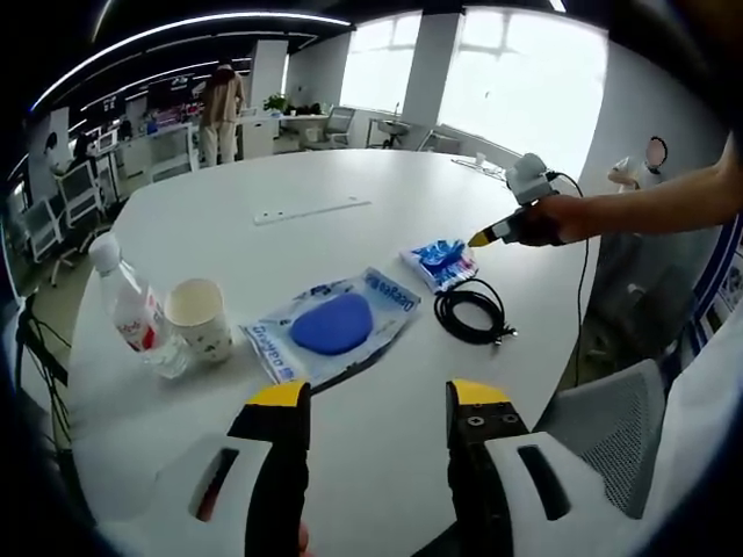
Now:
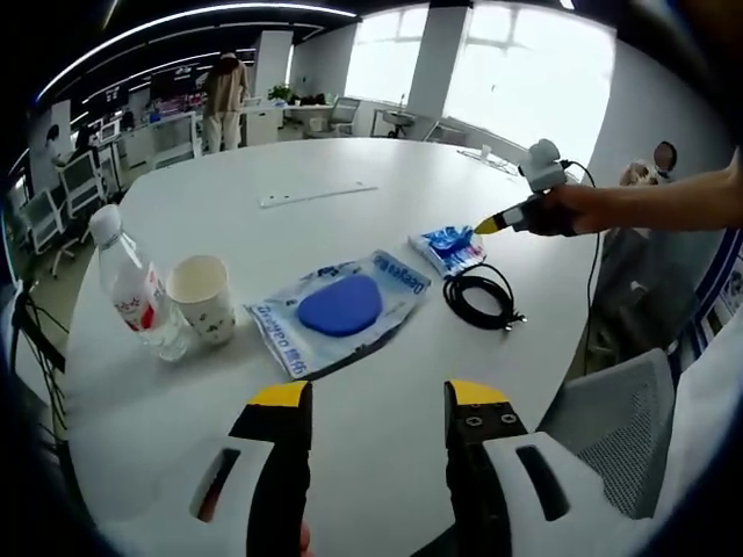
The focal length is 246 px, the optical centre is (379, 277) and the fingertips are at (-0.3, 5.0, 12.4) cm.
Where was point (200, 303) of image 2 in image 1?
[197, 326]
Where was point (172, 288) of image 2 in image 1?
[170, 311]
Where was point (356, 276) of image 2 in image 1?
[348, 295]
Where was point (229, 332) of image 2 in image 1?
[226, 351]
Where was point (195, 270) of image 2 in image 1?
[192, 294]
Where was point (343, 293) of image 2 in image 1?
[335, 311]
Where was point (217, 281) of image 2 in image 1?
[213, 304]
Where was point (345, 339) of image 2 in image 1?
[337, 357]
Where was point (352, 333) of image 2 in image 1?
[343, 352]
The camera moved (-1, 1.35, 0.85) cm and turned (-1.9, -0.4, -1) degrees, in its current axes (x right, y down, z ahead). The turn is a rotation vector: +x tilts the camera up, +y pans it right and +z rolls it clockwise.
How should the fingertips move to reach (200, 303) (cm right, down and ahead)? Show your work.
Match in image 1: (197, 326)
Lens distortion: too large to triangulate
Estimated depth ≈ 17.2 cm
Right of the camera ≈ -15.6 cm
Down from the camera ≈ 2.3 cm
Offset = (right, down, depth) − fingertips = (-15.6, 2.3, 17.2) − (-0.3, 5.0, 12.4) = (-15.3, -2.7, 4.8) cm
Between the fingers? no
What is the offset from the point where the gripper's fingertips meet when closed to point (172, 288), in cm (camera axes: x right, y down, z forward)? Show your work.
Match in image 1: (170, 311)
Lens distortion: too large to triangulate
Estimated depth ≈ 17.6 cm
Right of the camera ≈ -20.1 cm
Down from the camera ≈ 1.1 cm
Offset = (right, down, depth) − fingertips = (-20.1, 1.1, 17.6) − (-0.3, 5.0, 12.4) = (-19.8, -3.9, 5.2) cm
Between the fingers? no
